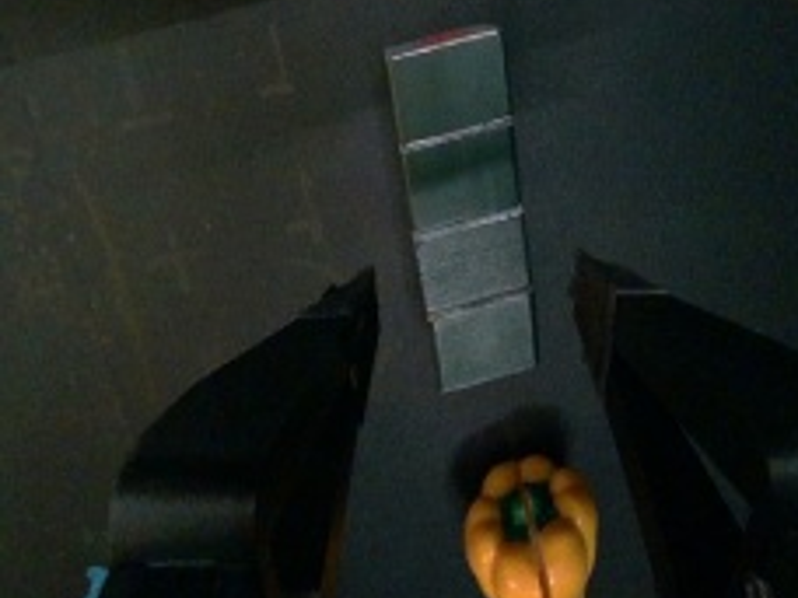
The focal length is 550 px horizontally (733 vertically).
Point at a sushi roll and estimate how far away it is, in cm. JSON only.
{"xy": [460, 204], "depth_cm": 17.7}
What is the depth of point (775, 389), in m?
0.081
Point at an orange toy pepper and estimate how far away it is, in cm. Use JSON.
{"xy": [526, 547], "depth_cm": 20.7}
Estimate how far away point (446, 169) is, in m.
0.175
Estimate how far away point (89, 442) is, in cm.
21.5
